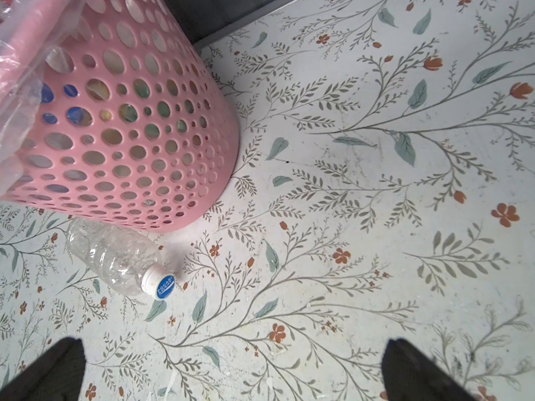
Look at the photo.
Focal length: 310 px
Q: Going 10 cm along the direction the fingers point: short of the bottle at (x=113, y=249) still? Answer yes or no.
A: Yes.
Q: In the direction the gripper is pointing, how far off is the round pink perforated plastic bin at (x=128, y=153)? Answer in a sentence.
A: Along the gripper's pointing direction, the round pink perforated plastic bin at (x=128, y=153) lies ahead of the fingertips by 16.4 cm.
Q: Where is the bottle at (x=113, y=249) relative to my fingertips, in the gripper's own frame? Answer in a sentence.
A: The fingertips will meet the bottle at (x=113, y=249) after a gripper-frame move of 13.0 cm to the left, 13.3 cm down and 21.5 cm forward.
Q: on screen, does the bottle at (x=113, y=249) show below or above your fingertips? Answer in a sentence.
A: In the image, the bottle at (x=113, y=249) is above the fingertips.
